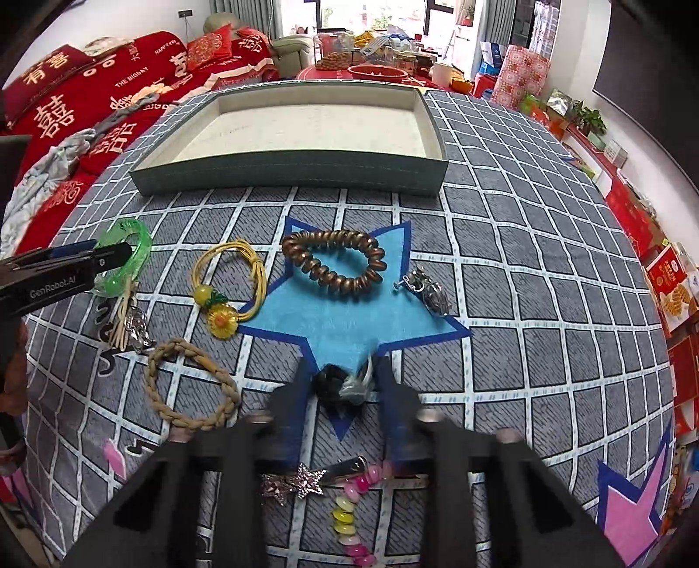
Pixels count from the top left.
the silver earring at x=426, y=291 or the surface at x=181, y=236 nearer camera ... silver earring at x=426, y=291
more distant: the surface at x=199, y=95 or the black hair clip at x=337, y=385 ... surface at x=199, y=95
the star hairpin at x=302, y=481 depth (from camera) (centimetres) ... 9.7
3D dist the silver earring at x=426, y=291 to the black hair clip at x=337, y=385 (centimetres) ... 7.0
